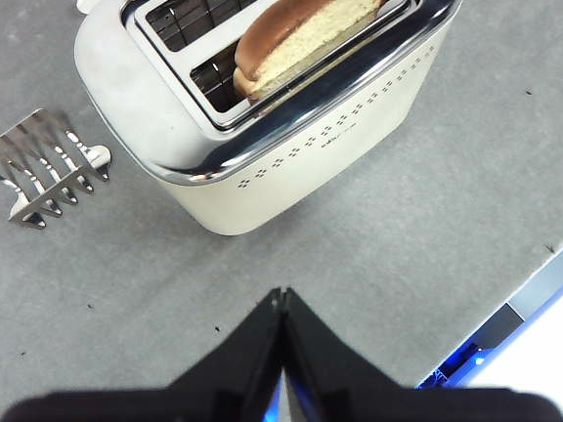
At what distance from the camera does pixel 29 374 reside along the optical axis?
16.06 inches

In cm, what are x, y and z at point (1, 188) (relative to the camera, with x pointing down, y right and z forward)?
(-2.4, -28.7, 45.9)

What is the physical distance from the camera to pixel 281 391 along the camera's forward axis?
0.39 m

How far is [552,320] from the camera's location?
409mm

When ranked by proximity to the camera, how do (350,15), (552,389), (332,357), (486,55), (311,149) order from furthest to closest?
(486,55) > (552,389) > (311,149) > (350,15) > (332,357)

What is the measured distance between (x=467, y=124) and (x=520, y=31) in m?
0.12

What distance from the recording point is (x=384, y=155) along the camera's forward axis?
1.466 feet

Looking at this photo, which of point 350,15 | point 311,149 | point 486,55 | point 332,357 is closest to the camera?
point 332,357

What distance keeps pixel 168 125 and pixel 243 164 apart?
0.05 meters

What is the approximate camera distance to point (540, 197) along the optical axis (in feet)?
1.41

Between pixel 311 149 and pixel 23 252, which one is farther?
pixel 23 252

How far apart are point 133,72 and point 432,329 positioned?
32.4cm

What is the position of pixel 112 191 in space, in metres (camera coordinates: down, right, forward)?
(-0.019, -0.171, 0.452)

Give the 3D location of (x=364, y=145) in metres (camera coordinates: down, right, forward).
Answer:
(-0.059, 0.074, 0.399)

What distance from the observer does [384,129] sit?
0.40 metres

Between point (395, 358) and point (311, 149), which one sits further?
point (395, 358)

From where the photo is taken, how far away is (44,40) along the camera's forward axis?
1.648ft

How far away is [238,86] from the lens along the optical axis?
0.26 meters

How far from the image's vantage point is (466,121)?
45.2 centimetres

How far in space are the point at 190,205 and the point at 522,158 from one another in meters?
0.33

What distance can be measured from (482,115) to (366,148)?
0.14 m

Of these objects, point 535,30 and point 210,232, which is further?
point 535,30

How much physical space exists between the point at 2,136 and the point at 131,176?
116mm
